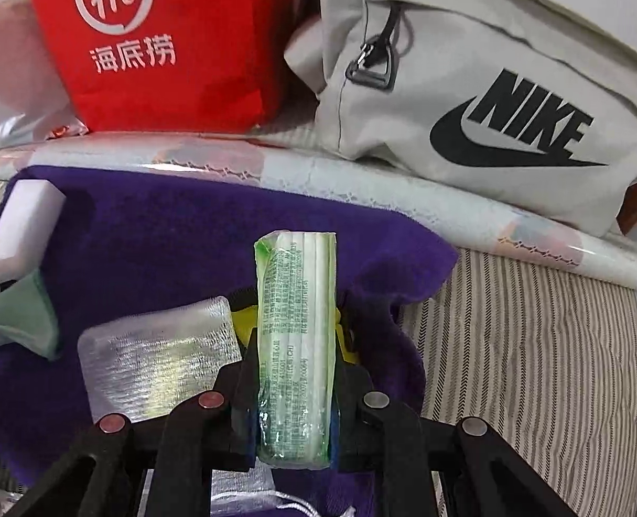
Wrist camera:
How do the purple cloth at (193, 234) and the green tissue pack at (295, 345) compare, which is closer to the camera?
The green tissue pack
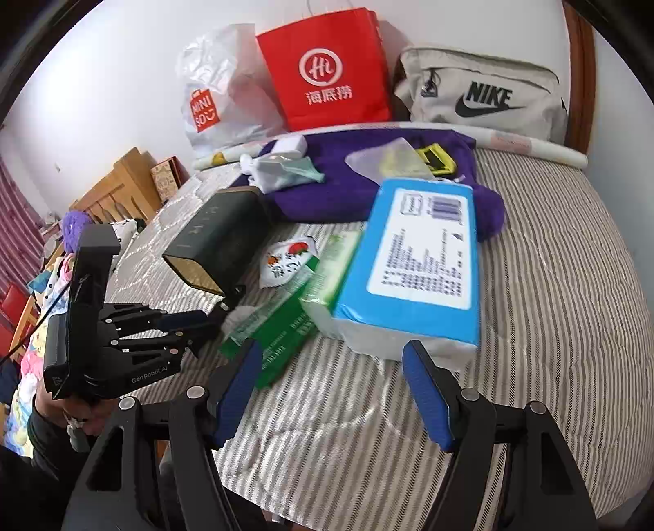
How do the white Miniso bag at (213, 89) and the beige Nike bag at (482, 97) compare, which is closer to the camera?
The beige Nike bag
